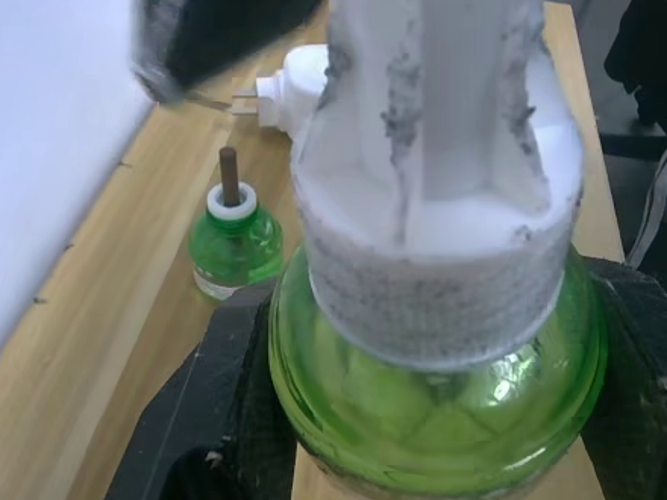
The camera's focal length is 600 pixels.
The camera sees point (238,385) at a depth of 6.7 cm.
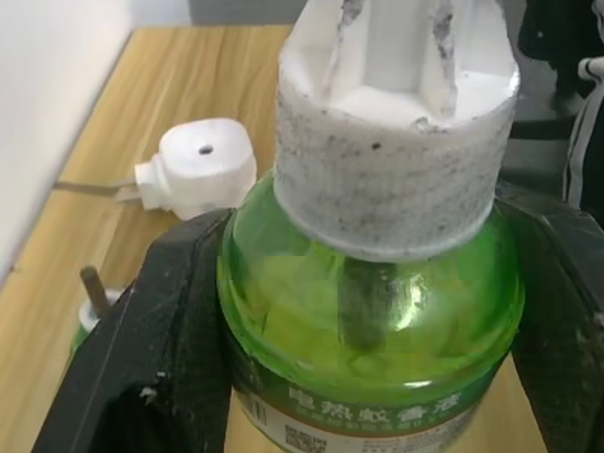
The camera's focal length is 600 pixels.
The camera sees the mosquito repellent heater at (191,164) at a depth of 33.1 cm.
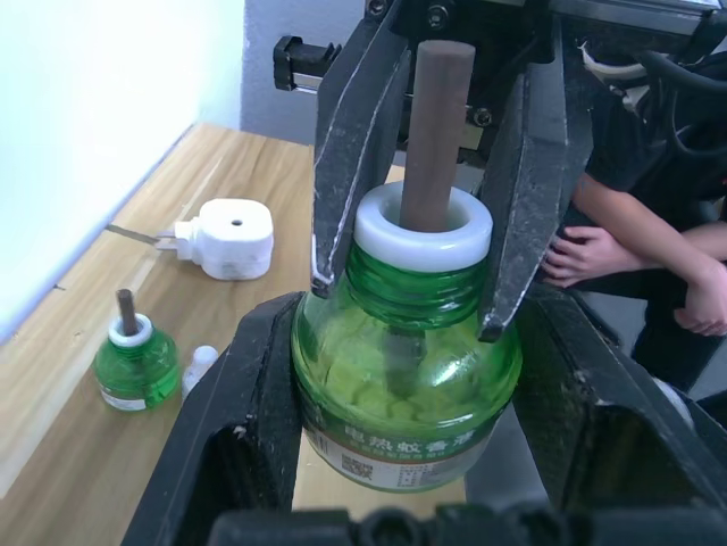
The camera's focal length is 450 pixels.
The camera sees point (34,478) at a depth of 21.5 cm.
